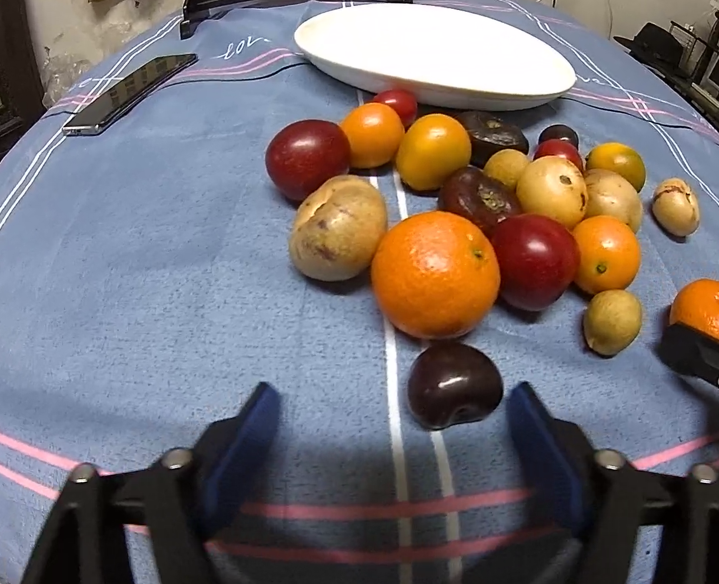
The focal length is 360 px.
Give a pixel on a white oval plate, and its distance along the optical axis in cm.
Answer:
(511, 94), 19.5 cm

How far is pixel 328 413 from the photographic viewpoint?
0.381 feet

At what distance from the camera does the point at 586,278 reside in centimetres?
13.2

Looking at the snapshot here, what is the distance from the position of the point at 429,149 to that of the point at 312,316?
97mm

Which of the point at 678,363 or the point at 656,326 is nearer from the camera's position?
the point at 678,363

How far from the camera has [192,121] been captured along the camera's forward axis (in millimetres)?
228

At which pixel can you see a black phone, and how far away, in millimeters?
[128,94], 260 millimeters

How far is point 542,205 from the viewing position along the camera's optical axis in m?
0.147

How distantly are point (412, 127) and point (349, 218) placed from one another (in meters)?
0.077

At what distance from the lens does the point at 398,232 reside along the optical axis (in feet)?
0.386

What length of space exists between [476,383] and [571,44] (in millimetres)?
544

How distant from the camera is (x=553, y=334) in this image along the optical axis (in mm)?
135

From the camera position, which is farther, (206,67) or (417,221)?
(206,67)

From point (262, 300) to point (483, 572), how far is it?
0.411 ft

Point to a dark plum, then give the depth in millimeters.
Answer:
(455, 385), 103 millimeters

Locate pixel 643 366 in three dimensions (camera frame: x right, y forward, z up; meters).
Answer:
(0.125, 0.122, -0.034)

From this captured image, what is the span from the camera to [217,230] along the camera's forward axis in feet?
0.542

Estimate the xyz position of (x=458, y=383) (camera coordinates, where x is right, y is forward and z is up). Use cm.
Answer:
(2.9, 10.3, -2.7)

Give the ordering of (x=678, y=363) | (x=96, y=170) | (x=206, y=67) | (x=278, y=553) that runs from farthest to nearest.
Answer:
(x=206, y=67) > (x=96, y=170) > (x=678, y=363) > (x=278, y=553)

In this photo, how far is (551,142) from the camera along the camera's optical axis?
0.176m
